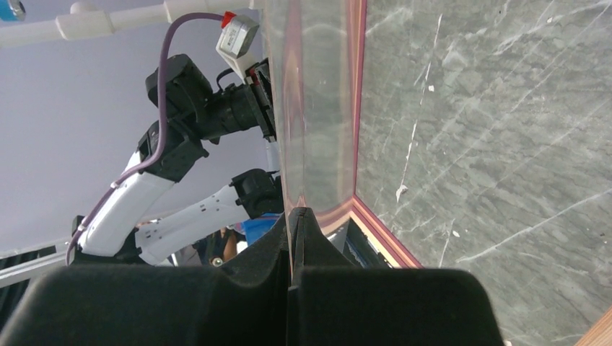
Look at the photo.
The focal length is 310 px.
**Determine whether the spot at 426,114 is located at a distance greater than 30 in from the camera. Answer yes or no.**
no

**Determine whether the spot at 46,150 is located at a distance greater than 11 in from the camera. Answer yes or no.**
yes

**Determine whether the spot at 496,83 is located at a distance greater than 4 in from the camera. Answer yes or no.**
yes

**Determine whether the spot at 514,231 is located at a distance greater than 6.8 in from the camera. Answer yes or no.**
yes

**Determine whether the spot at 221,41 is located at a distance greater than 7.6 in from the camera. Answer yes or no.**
yes

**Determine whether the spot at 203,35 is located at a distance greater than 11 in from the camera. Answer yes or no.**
yes

